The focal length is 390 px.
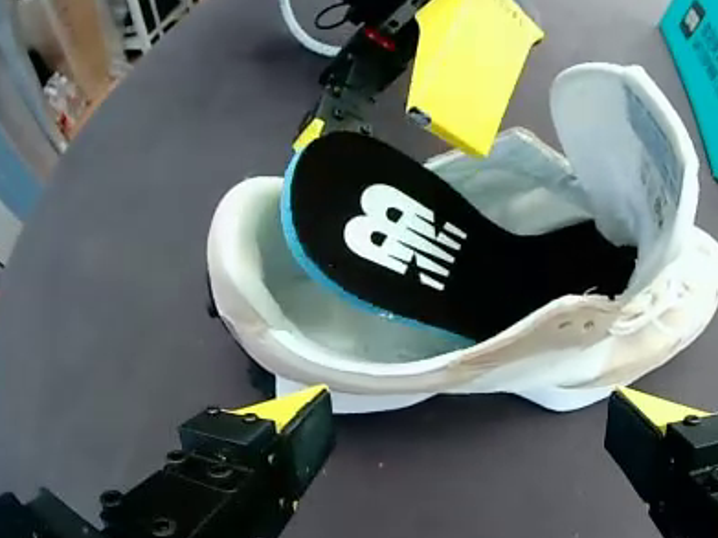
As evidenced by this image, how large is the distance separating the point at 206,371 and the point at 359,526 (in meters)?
0.119

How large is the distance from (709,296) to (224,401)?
282 millimetres

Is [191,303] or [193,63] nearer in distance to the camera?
[191,303]

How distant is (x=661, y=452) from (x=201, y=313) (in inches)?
9.30

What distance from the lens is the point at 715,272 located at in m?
0.150

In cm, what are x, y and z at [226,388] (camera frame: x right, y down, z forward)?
(-8.0, 6.7, 20.9)

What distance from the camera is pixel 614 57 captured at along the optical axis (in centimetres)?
33.0

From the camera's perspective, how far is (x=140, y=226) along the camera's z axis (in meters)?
0.258

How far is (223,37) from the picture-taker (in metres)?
0.354

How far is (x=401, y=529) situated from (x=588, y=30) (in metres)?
0.546

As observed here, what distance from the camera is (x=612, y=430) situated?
89 mm

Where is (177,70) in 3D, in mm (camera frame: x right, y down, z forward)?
(-205, -194, 335)

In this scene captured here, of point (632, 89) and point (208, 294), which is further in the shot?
point (208, 294)

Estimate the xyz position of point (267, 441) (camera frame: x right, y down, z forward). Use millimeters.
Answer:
(-22, 37, 78)

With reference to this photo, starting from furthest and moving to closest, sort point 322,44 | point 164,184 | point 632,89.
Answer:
1. point 322,44
2. point 164,184
3. point 632,89

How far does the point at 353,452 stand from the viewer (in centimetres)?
19.1

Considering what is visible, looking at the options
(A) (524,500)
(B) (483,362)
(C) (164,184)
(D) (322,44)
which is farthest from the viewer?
(D) (322,44)

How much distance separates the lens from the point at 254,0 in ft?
1.277

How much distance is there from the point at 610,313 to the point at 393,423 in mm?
130

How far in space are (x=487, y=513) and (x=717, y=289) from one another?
186 millimetres

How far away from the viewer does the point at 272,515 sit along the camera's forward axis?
0.073 metres

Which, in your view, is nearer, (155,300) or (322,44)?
(155,300)

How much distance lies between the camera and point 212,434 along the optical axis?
74 millimetres
